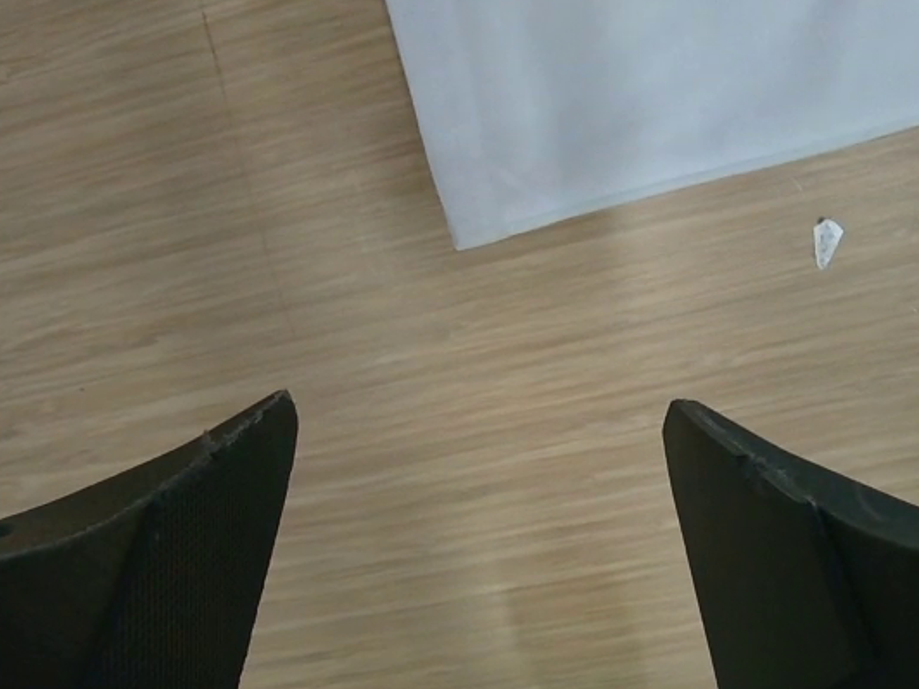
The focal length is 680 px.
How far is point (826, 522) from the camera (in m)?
0.082
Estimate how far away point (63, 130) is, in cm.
20.0
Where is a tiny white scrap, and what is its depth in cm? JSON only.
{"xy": [828, 232], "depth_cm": 21.2}
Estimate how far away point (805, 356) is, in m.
0.232
